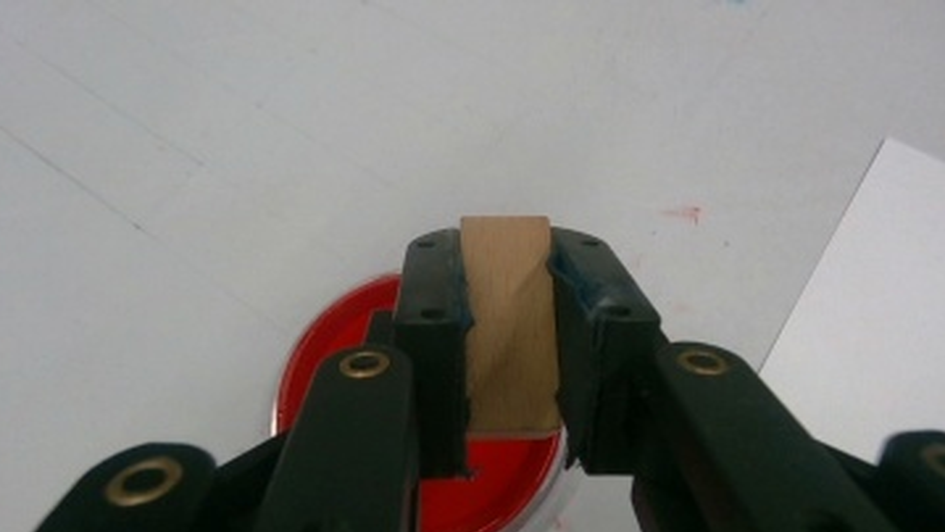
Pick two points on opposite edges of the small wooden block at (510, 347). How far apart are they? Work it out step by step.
True size ≈ 4.0 cm
Endpoints: (503, 217), (516, 438)
Size in the image = √((516 - 503)² + (438 - 217)²) = 221 px
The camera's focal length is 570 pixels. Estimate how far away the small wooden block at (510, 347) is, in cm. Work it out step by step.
Distance from the camera = focal length × true size / size in the image = 570 × 4.0 / 221 = 10.3 cm
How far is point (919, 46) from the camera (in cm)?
19.5
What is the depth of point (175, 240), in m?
0.187
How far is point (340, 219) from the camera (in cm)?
18.6
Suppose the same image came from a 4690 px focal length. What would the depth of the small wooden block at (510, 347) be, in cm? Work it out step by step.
Distance from the camera = focal length × true size / size in the image = 4690 × 4.0 / 221 = 84.9 cm
